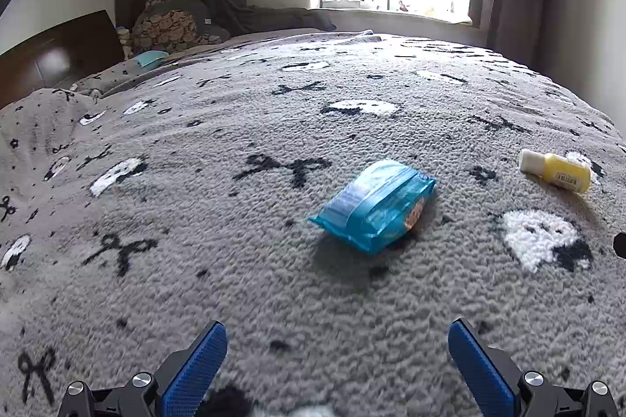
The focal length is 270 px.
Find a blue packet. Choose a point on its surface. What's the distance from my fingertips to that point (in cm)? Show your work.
Where the fingertips would meet: pixel (339, 316), depth ≈ 13.1 cm
Blue packet: pixel (384, 201), depth ≈ 16.2 cm
Ahead = object depth - fingertip depth = 16.2 - 13.1 = 3.1 cm
Right of the fingertips ≈ 2.7 cm
Down from the fingertips ≈ -6.2 cm
Total distance = √(ahead² + right² + down²) = √(3.1² + 2.7² + (-6.2)²) = 7.4 cm
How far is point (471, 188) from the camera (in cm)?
20.0
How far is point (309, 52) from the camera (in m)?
0.557
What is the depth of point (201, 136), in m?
0.274
